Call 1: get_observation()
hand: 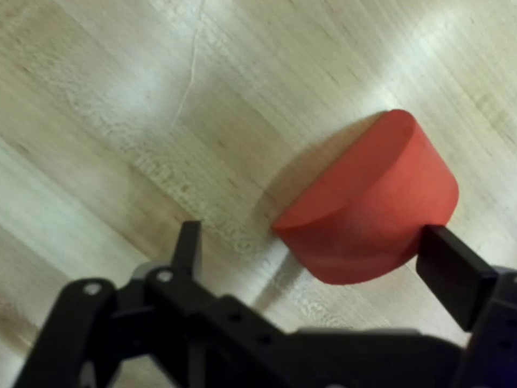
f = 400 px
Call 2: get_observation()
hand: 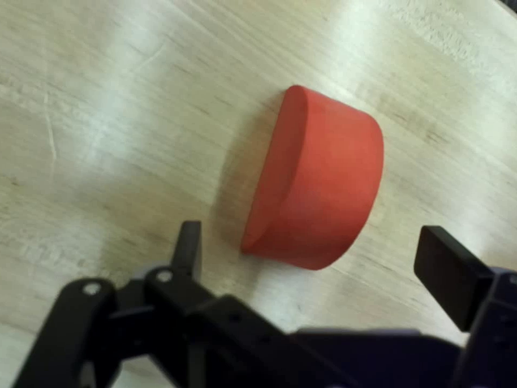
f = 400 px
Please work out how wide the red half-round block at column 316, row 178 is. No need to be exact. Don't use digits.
Five centimetres.
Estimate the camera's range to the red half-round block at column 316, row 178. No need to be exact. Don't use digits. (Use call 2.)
Fifteen centimetres.
